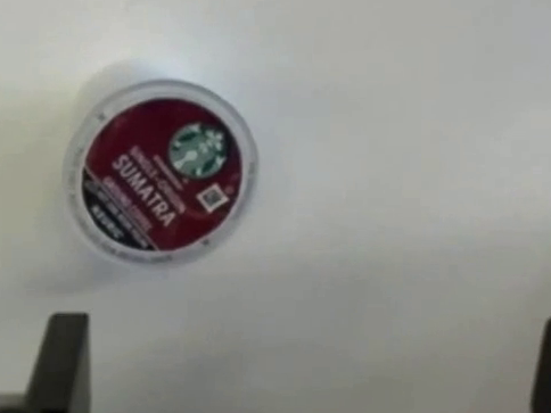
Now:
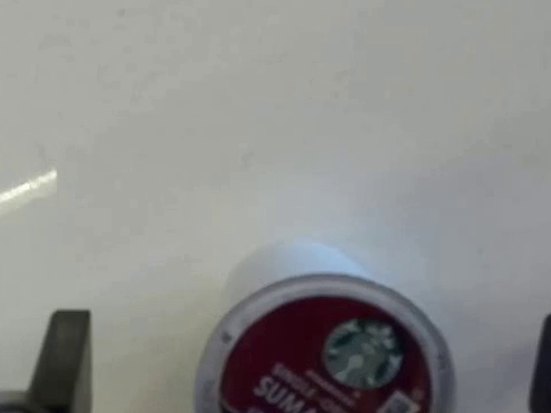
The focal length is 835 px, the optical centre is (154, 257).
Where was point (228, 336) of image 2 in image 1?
[103, 116]
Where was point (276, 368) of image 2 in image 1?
[132, 149]
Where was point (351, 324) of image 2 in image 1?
[195, 126]
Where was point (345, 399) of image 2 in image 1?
[176, 183]
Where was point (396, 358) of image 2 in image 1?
[221, 159]
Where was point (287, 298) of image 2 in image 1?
[152, 96]
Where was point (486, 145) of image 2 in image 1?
[306, 21]
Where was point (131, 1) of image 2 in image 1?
out of view
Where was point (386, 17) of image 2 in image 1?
out of view
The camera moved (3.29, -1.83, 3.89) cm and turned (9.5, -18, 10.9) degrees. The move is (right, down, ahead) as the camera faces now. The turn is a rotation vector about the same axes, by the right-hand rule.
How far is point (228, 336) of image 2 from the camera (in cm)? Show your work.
In image 1: (103, 116)
Lens distortion: small
With the camera's turn undone = (103, 116) rotated by (-9.5, 18, -10.9) degrees = (355, 241)
Shift in x = 355 - 228 = 127 px
Pixels from centre = 355 - 154 = 201 px
Depth = (focal length × move right - pixels from centre × move ahead) / shift = (835 × 3.29 - 201 × 3.89) / 127 = (2747.15 - 781.89) / 127 = 1965.26 / 127 = 15.5 cm
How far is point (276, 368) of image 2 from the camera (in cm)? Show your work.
In image 1: (132, 149)
Lens distortion: small
With the camera's turn undone = (132, 149) rotated by (-9.5, 18, -10.9) degrees = (392, 267)
Shift in x = 392 - 276 = 116 px
Pixels from centre = 392 - 154 = 238 px
Depth = (focal length × move right - pixels from centre × move ahead) / shift = (835 × 3.29 - 238 × 3.89) / 116 = (2747.15 - 925.82) / 116 = 1821.33 / 116 = 15.7 cm
